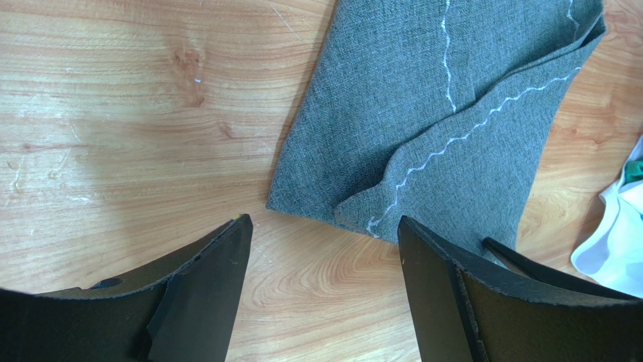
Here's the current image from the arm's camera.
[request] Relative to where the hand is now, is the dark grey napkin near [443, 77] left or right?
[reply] Right.
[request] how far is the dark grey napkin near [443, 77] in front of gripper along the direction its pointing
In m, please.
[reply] Roughly 0.118 meters.
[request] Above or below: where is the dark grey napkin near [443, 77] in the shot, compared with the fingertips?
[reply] Above.
